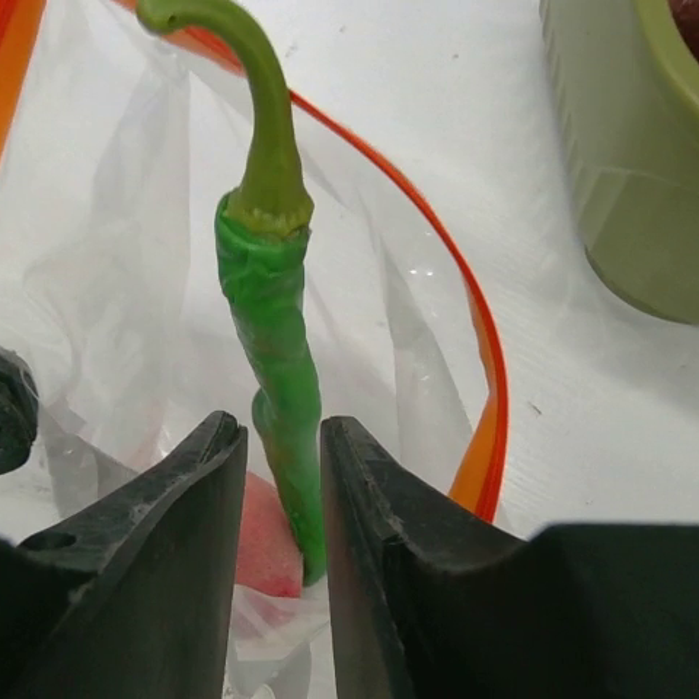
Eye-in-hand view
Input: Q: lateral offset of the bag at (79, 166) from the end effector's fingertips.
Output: 13.5 cm left.
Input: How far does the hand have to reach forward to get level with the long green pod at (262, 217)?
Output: Approximately 1.4 cm.
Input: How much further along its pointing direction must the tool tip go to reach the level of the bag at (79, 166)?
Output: Approximately 26.8 cm.
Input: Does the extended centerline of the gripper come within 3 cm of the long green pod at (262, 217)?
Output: Nope.
